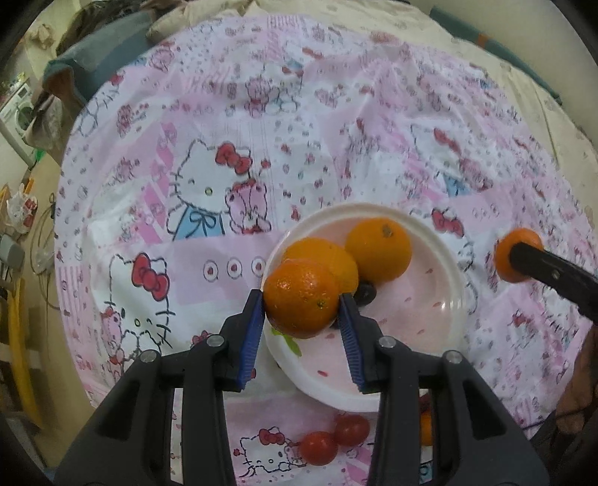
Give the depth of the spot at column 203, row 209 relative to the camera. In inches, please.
8.5 inches, roughly.
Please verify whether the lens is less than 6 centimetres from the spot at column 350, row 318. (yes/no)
No.
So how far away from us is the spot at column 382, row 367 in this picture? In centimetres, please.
6.6 centimetres, roughly.
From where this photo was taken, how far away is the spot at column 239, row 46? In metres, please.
The depth is 0.328 metres.
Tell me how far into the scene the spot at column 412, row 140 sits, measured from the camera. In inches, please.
About 11.5 inches from the camera.
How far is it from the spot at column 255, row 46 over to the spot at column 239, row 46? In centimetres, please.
4.0 centimetres or so.
